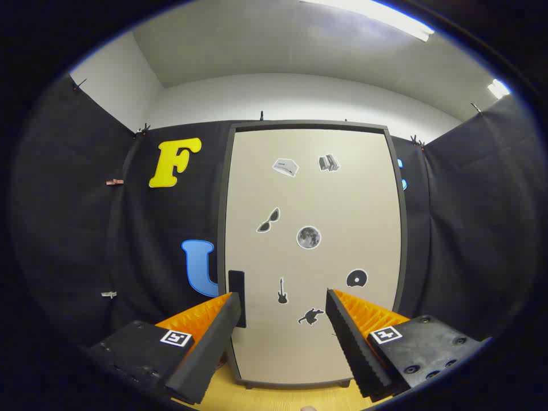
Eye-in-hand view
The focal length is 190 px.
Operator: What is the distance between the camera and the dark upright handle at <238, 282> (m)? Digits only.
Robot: 0.309
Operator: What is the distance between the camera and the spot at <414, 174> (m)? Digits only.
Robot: 0.918
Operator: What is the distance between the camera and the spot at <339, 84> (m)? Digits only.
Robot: 1.185
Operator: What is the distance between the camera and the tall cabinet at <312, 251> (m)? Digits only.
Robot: 0.310
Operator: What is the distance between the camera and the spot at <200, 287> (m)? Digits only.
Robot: 0.732
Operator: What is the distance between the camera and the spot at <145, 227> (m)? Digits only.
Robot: 0.809
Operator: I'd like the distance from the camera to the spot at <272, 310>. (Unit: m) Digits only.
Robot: 0.289
